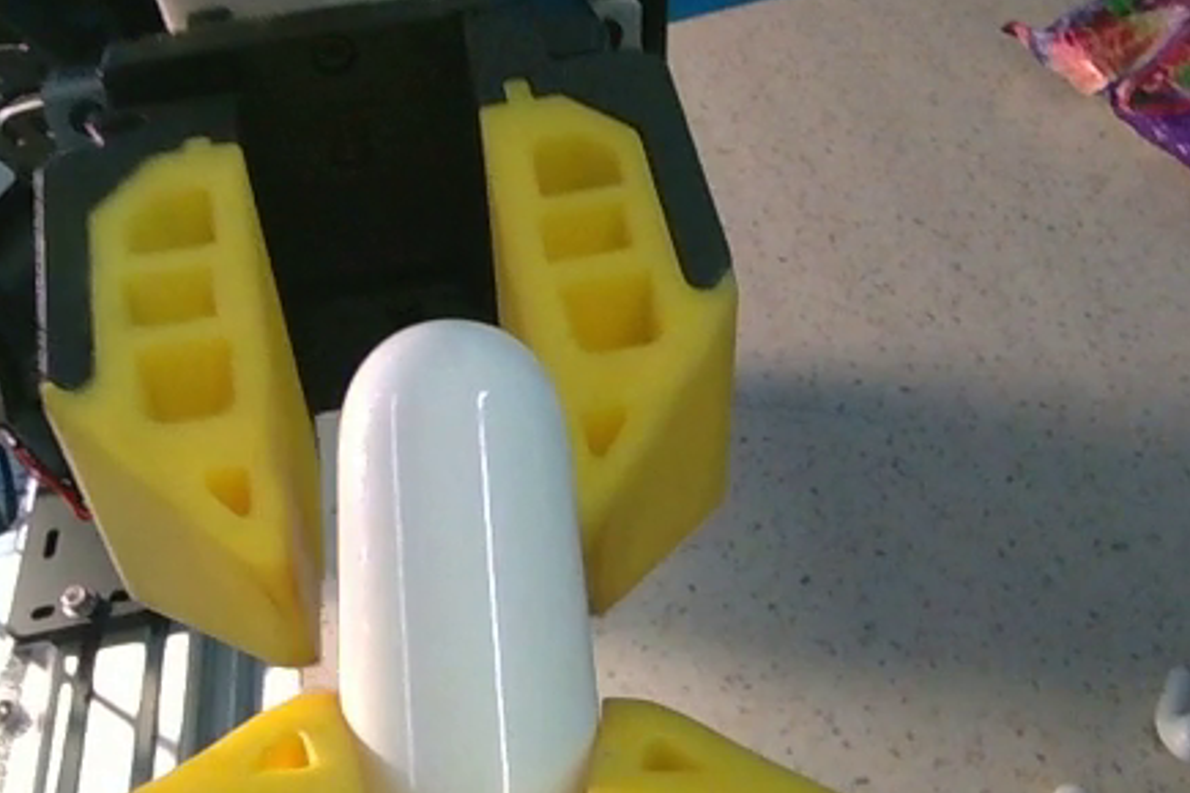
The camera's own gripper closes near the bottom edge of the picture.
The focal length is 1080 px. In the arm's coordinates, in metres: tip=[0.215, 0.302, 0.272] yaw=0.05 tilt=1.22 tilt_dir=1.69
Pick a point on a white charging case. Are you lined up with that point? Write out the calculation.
White charging case: pixel (455, 608)
Where the gripper would land if it went straight down: (487, 769)
Offset right in the image ≈ 0.001 m
Offset up in the image ≈ 0.005 m
Image right, in the arm's axes = (cos(yaw), sin(yaw)) = (cos(0.05), sin(0.05)) = (0.999, 0.050)
Image up, in the arm's axes = (-sin(yaw), cos(yaw)) = (-0.050, 0.999)
Move = offset right × image right + offset up × image up = 0.001 × (0.999, 0.050) + 0.005 × (-0.050, 0.999) = (0.001, 0.005) m
Target = tip + move = (0.215, 0.302) + (0.001, 0.005) = (0.216, 0.307) m
Distance to move = √(0.001² + 0.005²) = 0.005 m
Lined up (within 0.02 m)? 0.005 < 0.02, so yes
